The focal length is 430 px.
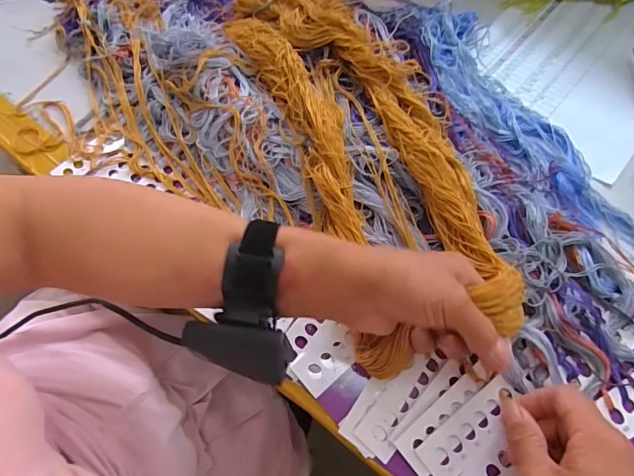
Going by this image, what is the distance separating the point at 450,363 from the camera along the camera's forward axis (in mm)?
336

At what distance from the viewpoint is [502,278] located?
0.982 ft

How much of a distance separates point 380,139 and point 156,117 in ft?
0.78

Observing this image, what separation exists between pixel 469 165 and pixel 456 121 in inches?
2.48

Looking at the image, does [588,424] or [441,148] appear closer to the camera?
[588,424]

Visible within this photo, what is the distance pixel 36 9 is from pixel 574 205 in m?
0.72

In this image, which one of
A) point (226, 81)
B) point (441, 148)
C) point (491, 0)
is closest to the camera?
point (441, 148)

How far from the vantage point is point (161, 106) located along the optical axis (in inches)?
17.70

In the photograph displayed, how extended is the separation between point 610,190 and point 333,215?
0.27 meters

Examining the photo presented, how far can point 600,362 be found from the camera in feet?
1.08

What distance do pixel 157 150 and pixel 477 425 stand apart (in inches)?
15.39

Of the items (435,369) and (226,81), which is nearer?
(435,369)

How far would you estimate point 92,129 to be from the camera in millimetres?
472

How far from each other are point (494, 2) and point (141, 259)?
519mm

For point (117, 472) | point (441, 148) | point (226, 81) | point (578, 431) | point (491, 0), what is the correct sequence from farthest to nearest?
point (491, 0) > point (226, 81) > point (441, 148) > point (117, 472) > point (578, 431)

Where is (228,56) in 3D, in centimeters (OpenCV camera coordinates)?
(-9.6, -19.7, 45.7)

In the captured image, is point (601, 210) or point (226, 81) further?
point (226, 81)

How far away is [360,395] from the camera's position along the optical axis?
331mm

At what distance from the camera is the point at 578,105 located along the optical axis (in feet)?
1.50

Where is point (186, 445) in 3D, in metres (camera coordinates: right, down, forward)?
(-0.114, 0.182, 0.370)

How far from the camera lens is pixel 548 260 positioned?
1.170ft

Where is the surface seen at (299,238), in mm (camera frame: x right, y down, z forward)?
(-12, 0, 280)

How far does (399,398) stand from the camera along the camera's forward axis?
12.92 inches
